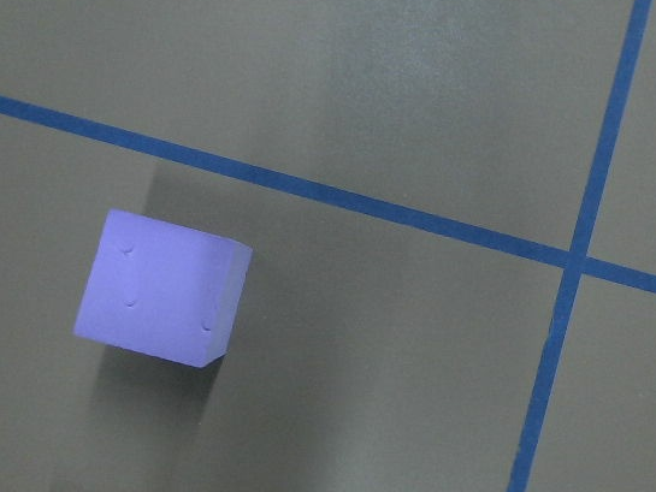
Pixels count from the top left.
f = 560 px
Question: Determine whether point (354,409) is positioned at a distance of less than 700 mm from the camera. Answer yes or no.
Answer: yes

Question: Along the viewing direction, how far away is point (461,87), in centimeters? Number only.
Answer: 29.7

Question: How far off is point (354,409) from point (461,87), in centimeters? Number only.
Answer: 18.0

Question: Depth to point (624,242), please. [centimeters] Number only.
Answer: 29.4

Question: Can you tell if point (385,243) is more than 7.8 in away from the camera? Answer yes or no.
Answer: yes

